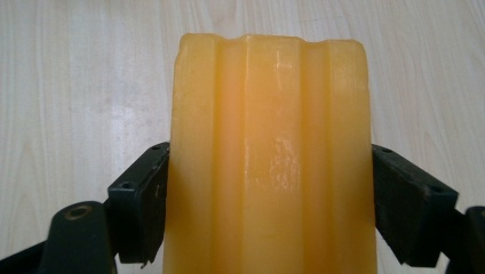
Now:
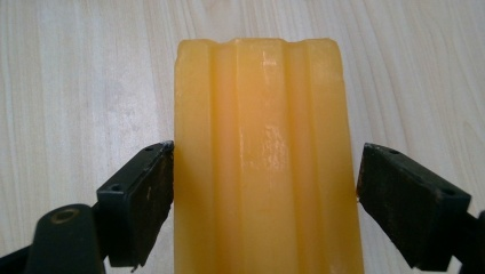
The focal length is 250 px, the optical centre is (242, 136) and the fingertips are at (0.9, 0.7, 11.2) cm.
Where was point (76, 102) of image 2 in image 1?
[98, 97]
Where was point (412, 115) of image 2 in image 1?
[383, 125]
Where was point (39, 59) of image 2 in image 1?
[68, 59]
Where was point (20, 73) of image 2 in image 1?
[51, 70]
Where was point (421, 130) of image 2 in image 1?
[389, 137]
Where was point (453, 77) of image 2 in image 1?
[419, 94]
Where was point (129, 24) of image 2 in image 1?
[147, 33]
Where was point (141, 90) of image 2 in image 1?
[155, 90]
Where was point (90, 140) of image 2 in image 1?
[110, 131]
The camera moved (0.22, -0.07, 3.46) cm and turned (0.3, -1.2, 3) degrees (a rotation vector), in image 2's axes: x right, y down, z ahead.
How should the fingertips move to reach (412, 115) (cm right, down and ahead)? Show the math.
Match in image 1: (383, 125)
Lens distortion: small
Corrected for the turn = (383, 125) rotated by (-0.3, 1.2, -3) degrees = (389, 119)
Shift in x = 389 - 412 = -23 px
Pixels from centre = 389 - 242 = 147 px
Depth = (focal length * move right - pixels from centre * move ahead) / shift = (250 * 0.22 - 147 * 3.46) / (-23) = (55 - 508.62) / (-23) = -453.62 / (-23) = 19.7 cm
Right of the camera ≈ 13.6 cm
Down from the camera ≈ -1.7 cm
From the fingertips = (right, down, depth) - fingertips = (13.6, -1.7, 19.7) - (0.9, 0.7, 11.2) = (12.7, -2.4, 8.5) cm
Between the fingers? no
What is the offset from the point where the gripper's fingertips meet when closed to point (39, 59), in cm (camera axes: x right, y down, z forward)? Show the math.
Match in image 1: (68, 59)
Lens distortion: small
Corrected for the turn = (68, 59) rotated by (-0.3, 1.2, -3) degrees = (72, 70)
Shift in x = 72 - 39 = 33 px
Pixels from centre = 72 - 242 = -170 px
Depth = (focal length * move right - pixels from centre * move ahead) / shift = (250 * 0.22 - (-170) * 3.46) / 33 = (55 - (-588.2)) / 33 = 643.2 / 33 = 19.5 cm
Right of the camera ≈ -16.0 cm
Down from the camera ≈ -6.1 cm
From the fingertips = (right, down, depth) - fingertips = (-16.0, -6.1, 19.5) - (0.9, 0.7, 11.2) = (-16.9, -6.8, 8.3) cm
Between the fingers? no
